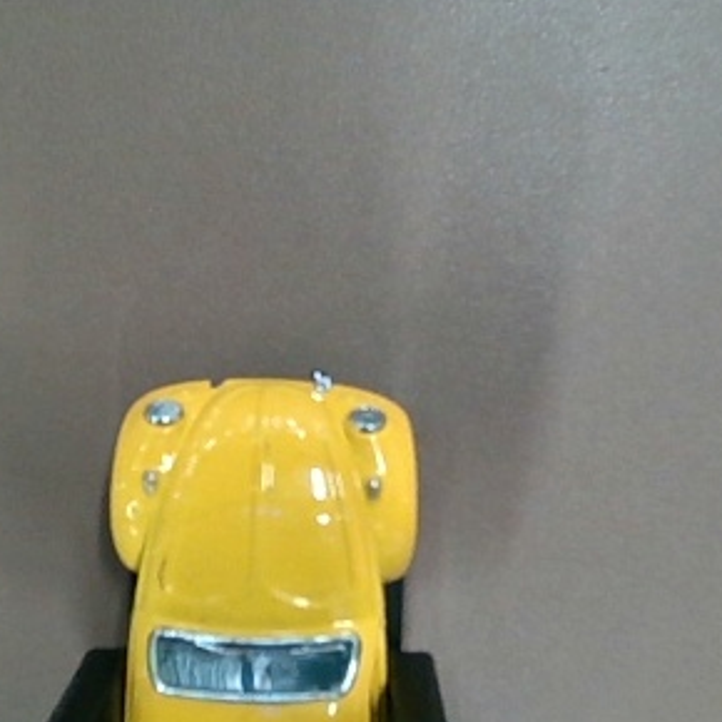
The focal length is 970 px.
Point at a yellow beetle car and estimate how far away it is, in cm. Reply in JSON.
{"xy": [262, 651], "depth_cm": 13.2}
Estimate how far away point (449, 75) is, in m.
0.162
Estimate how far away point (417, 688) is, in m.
0.142
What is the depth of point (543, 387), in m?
0.166
